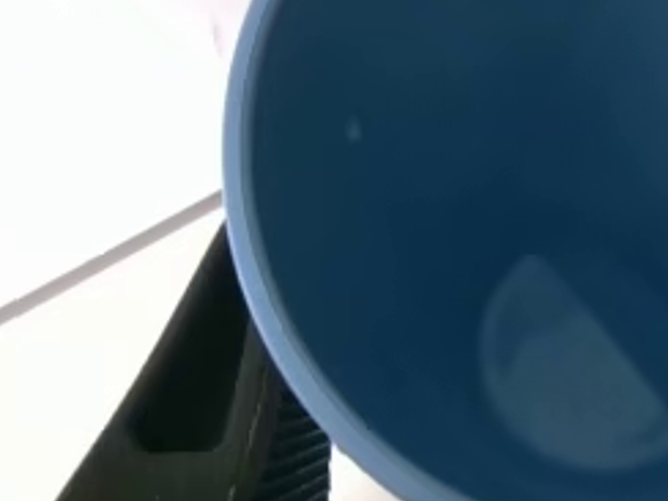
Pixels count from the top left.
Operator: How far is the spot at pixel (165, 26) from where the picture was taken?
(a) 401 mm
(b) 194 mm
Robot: (a)
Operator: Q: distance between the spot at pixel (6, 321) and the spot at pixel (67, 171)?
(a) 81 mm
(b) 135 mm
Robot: (a)
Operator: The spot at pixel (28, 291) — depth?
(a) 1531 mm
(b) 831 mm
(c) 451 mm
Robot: (c)
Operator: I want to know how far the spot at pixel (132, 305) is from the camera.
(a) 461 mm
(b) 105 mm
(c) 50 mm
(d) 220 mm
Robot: (a)
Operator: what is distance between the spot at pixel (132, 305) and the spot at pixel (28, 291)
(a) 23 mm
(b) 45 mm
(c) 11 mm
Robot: (b)
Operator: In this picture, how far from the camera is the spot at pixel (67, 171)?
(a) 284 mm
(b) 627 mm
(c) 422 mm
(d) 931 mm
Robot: (c)
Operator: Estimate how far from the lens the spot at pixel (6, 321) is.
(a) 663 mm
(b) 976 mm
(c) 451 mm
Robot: (c)
